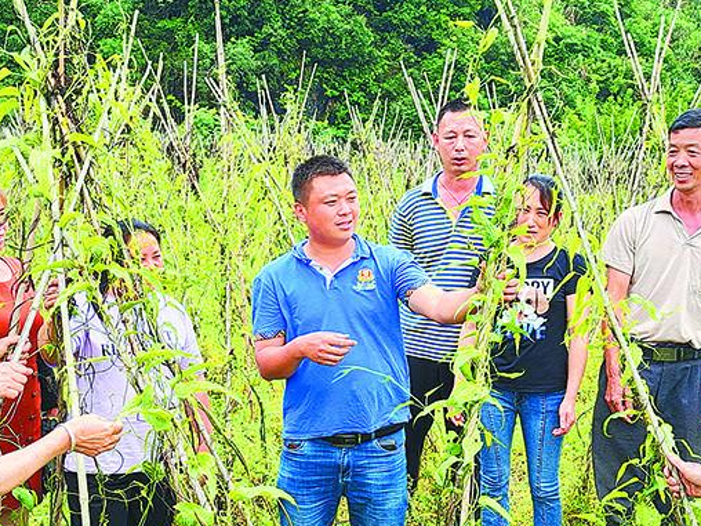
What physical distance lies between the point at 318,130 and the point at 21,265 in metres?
14.0

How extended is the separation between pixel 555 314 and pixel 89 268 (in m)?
1.87

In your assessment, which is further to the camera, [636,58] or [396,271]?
[636,58]

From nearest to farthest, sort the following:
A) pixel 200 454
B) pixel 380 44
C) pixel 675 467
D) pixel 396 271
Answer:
pixel 200 454 → pixel 675 467 → pixel 396 271 → pixel 380 44

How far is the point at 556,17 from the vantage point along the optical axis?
2889 cm

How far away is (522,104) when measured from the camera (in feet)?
6.36

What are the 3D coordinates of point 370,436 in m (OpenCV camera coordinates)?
(0.07, 0.60, 2.56)

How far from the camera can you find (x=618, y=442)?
9.49 feet

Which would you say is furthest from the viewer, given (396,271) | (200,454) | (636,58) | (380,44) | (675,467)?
(380,44)

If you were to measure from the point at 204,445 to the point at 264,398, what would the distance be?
131 inches

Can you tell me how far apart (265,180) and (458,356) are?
224 cm

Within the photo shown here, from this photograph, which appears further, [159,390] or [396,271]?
[396,271]

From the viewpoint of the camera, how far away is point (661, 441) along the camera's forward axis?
82.6 inches

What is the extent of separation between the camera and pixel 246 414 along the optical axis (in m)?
4.92

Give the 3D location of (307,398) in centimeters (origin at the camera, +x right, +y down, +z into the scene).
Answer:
(-15, 46, 256)

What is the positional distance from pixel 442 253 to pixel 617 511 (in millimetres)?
1278

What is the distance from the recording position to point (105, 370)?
2411mm

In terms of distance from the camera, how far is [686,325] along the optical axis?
9.21 ft

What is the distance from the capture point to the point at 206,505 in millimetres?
1829

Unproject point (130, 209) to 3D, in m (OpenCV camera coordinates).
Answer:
(-0.77, -0.18, 2.68)

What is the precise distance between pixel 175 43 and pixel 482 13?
15.3 meters

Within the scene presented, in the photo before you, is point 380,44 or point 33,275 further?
point 380,44

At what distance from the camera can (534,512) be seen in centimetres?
295
